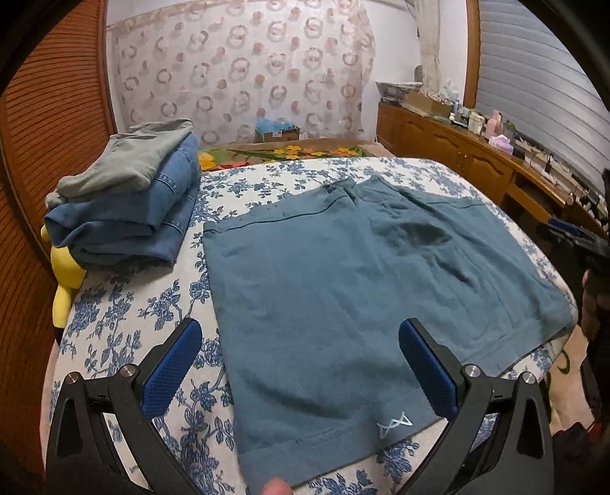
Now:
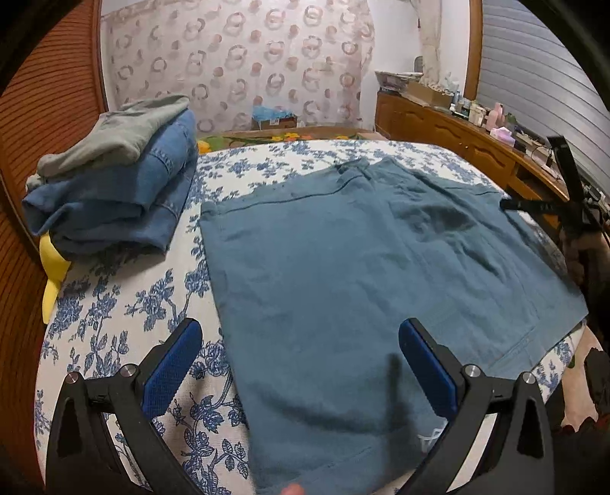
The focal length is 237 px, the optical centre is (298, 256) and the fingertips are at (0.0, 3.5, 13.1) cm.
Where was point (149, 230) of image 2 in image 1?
[158, 245]
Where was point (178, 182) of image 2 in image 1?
[183, 203]
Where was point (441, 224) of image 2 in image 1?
[417, 239]
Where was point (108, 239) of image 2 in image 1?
[123, 253]
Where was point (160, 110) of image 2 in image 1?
[166, 137]
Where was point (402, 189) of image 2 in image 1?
[385, 206]
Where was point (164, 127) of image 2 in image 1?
[170, 154]
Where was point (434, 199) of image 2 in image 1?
[413, 216]
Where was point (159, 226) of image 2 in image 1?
[167, 242]
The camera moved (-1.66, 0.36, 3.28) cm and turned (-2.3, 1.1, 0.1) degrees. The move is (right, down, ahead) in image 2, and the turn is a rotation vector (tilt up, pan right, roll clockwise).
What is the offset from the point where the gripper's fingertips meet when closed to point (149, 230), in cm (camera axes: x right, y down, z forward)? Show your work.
Match in image 1: (158, 245)
Lens distortion: too large to triangulate
Depth by eye ~ 16.9 cm
Right of the camera ~ -12.5 cm
Down from the camera ~ -2.2 cm
From the fingertips = (right, down, depth) - fingertips = (-12.5, -2.2, 16.9) - (0.0, 3.5, 13.1) = (-12.5, -5.7, 3.8) cm
Between the fingers? no
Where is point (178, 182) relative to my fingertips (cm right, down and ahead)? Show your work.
Match in image 1: (183, 203)
Lens distortion: too large to triangulate
Depth by eye ~ 22.5 cm
Right of the camera ~ -13.0 cm
Down from the camera ~ -8.1 cm
From the fingertips = (right, down, depth) - fingertips = (-13.0, -8.1, 22.5) - (0.0, 3.5, 13.1) = (-13.0, -11.6, 9.4) cm
Between the fingers? no
